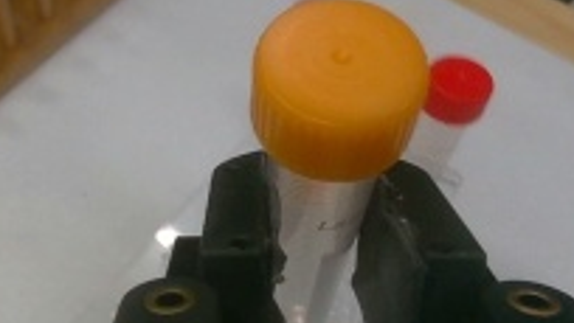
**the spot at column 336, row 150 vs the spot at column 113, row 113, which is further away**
the spot at column 113, row 113

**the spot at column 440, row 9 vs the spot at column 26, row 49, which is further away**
the spot at column 440, row 9

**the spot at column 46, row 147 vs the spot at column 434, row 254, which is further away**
the spot at column 46, row 147

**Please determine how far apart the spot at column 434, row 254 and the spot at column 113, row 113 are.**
about 28.8 centimeters

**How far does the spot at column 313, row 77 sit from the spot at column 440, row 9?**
about 39.7 centimeters

